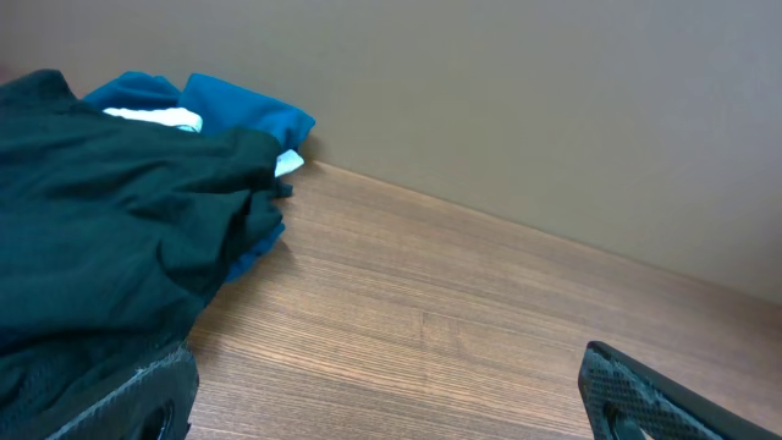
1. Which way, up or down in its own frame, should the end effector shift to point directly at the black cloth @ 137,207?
Shift down.
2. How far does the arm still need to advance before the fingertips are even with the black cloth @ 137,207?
It's 201 millimetres.
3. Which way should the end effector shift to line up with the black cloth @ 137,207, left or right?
Left, as far as I can tell.
